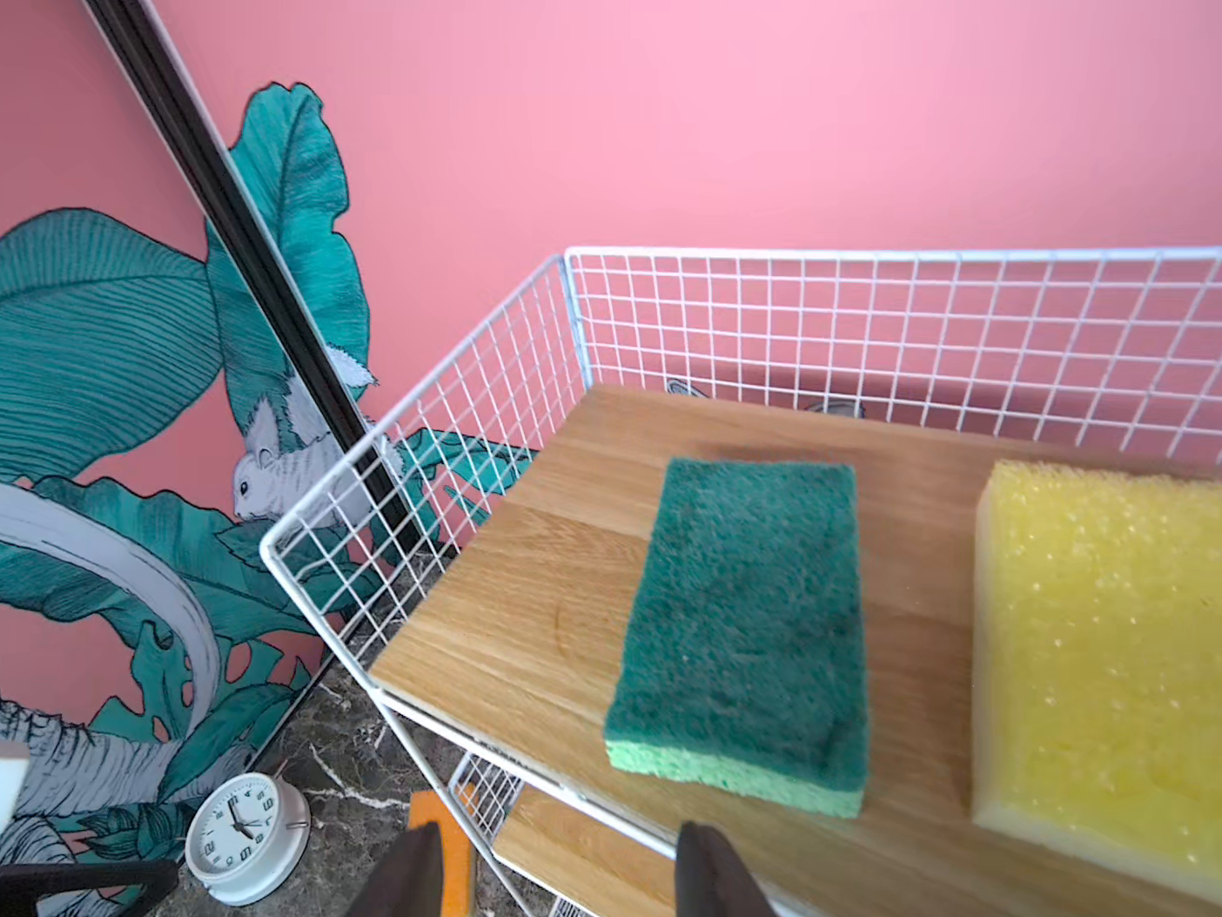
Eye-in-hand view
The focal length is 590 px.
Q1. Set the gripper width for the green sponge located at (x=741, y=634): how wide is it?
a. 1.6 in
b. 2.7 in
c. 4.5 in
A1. b

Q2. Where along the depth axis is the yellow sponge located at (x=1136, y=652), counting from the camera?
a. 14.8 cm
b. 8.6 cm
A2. a

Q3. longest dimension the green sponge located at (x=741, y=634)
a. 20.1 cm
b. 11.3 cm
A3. b

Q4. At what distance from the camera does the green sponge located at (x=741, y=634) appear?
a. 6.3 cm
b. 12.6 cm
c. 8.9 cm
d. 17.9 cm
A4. d

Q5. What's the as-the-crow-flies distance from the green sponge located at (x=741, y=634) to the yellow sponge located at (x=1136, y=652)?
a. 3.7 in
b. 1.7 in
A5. a

